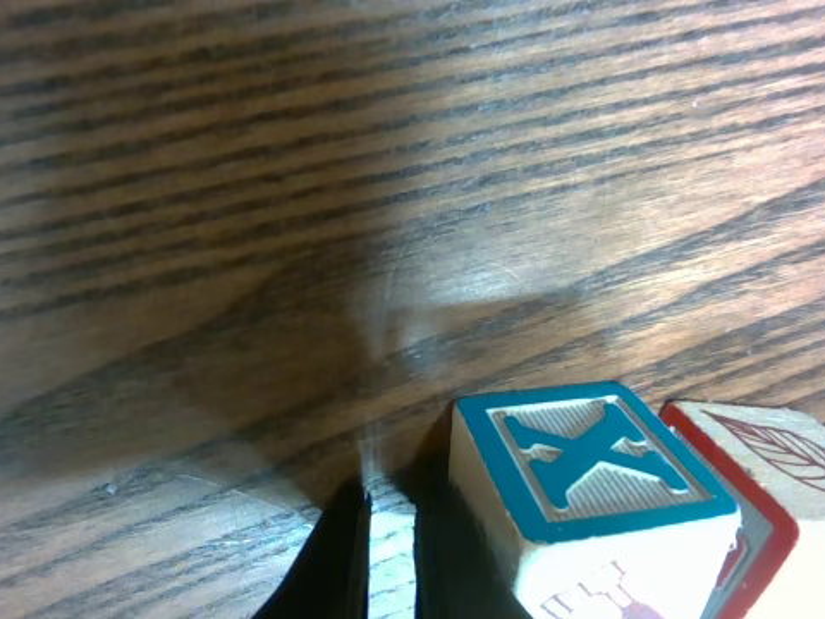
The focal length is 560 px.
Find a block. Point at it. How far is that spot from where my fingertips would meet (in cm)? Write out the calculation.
Where the fingertips would meet: at (377, 508), depth: about 9.5 cm
Block: at (605, 509), depth: about 7.0 cm
Ahead = object depth - fingertip depth = 7.0 - 9.5 = -2.5 cm
Right of the fingertips: about 2.9 cm
Down from the fingertips: about -0.9 cm
Total distance = sqrt(ahead^2 + right^2 + down^2) = sqrt((-2.5)^2 + 2.9^2 + (-0.9)^2) = 3.9 cm
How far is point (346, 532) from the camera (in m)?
0.07
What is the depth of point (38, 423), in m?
0.08
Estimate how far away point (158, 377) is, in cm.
7.9
